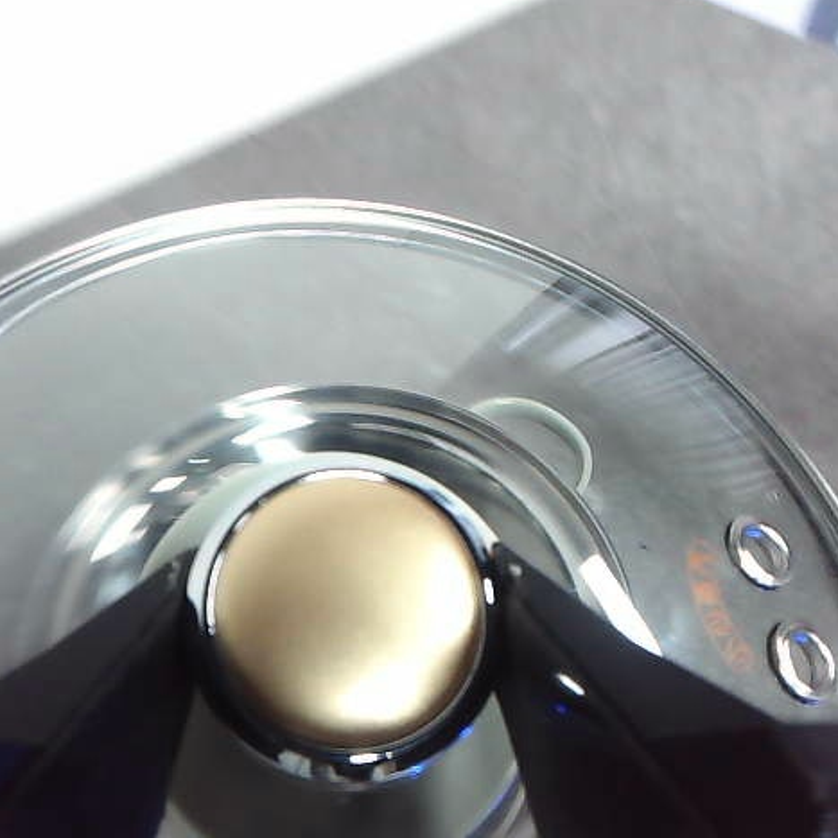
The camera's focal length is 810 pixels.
<question>Select false or true: the round knob is to the right of the lid.
A) true
B) false</question>
<answer>A</answer>
<question>Sliding the lid straight sideways out of the frame, which way is the longer trip, left or right?
A) right
B) left</question>
<answer>A</answer>
